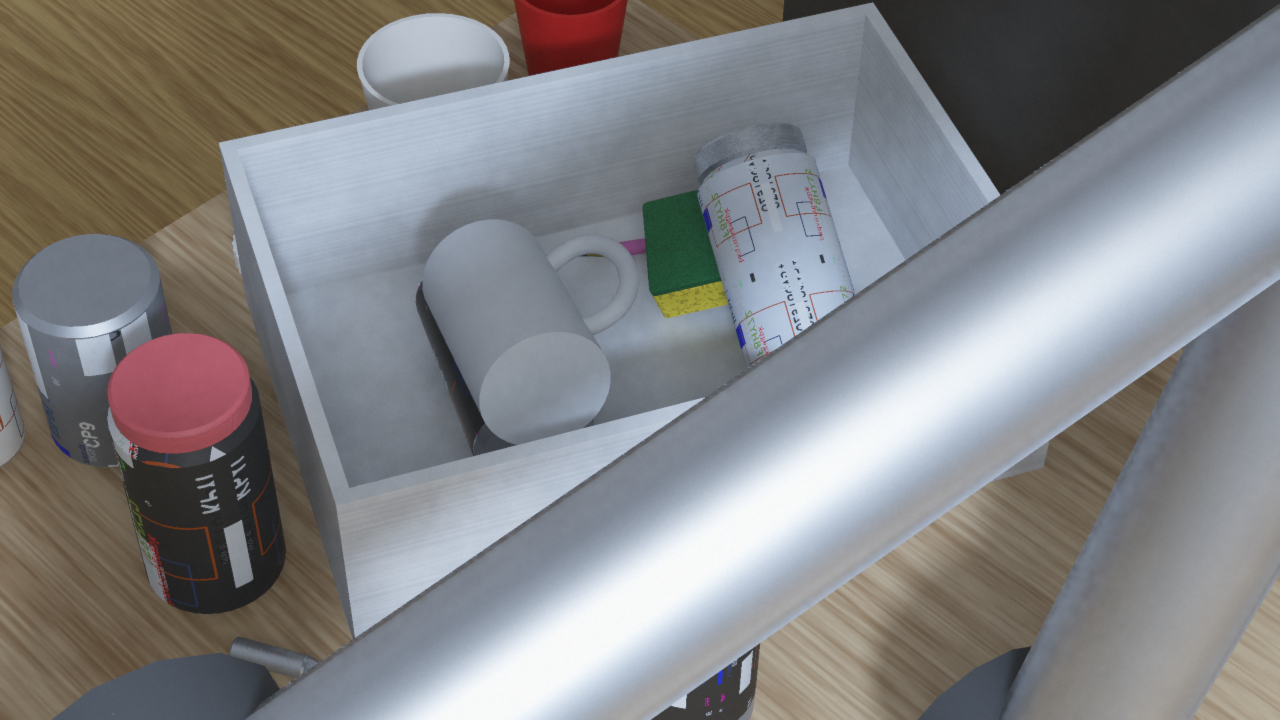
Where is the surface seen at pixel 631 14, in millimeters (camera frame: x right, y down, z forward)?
(-6, -227, 1429)

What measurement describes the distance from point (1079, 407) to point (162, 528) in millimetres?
563

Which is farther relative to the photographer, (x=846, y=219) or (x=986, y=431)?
(x=846, y=219)

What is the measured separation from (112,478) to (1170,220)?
0.712 meters

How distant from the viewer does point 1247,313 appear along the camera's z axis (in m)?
0.710

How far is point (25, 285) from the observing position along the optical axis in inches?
43.45

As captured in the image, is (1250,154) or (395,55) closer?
(1250,154)

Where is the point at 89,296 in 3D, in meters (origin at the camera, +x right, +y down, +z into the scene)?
(-0.278, -0.032, 1.099)

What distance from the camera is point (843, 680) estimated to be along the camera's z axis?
108.2 cm

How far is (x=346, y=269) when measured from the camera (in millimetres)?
1250

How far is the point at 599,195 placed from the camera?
1276mm

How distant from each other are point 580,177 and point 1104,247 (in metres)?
0.684

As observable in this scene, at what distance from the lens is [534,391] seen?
104.1cm

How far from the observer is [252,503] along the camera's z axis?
1.054 m

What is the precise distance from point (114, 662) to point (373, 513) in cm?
17.4

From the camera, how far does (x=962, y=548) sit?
1.138 metres

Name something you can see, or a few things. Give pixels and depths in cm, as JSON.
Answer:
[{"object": "can", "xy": [86, 331], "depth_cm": 108.6}, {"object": "jar", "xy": [196, 472], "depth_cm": 101.5}]
